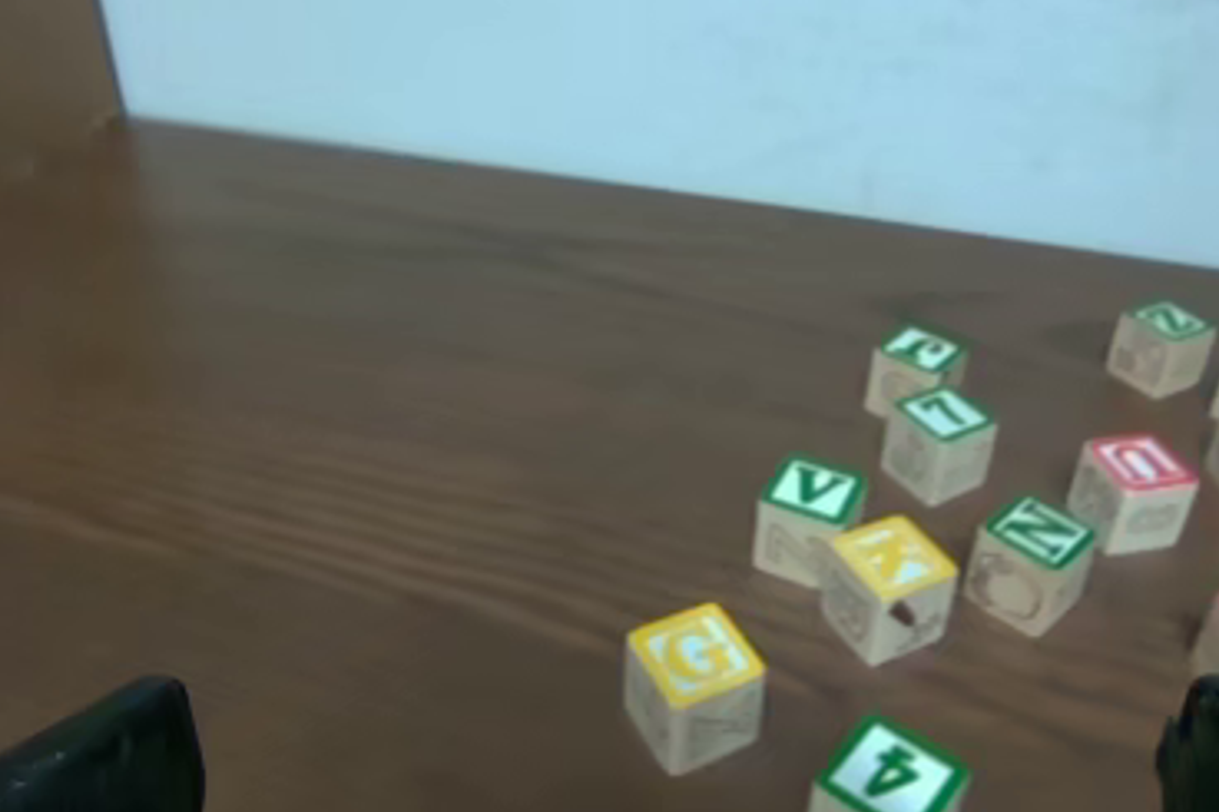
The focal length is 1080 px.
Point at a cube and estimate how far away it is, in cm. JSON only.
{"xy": [1137, 488], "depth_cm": 37.3}
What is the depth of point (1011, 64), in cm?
56.1
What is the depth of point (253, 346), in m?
0.483
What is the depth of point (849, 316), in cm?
52.7
